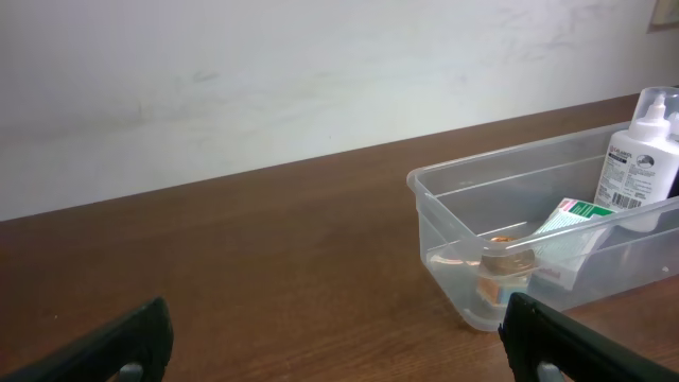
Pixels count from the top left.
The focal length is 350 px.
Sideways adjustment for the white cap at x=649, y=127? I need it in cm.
29.4 cm to the right
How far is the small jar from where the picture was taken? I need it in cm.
~24.0 cm
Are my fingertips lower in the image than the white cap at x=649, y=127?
yes
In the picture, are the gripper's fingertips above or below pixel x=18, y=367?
above
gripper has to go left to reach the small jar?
no
